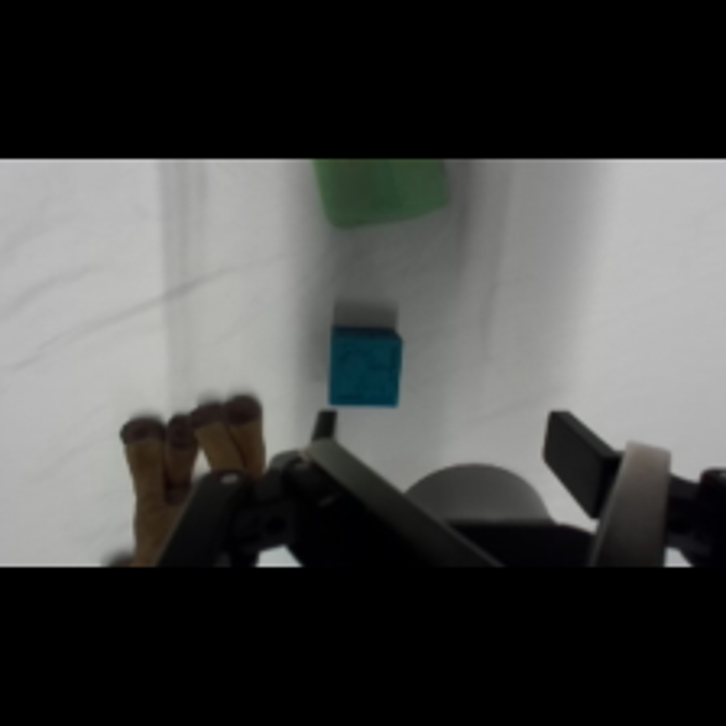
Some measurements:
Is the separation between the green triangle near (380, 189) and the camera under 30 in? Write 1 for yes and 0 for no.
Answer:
1
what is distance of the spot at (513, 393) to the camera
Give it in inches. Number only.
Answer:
14.6
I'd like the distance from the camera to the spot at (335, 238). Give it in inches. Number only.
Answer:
13.0
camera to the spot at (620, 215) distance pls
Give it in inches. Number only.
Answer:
13.4
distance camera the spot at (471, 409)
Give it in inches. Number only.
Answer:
14.6
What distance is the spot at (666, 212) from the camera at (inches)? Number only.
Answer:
13.5
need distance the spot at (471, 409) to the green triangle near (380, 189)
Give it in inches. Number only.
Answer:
8.3
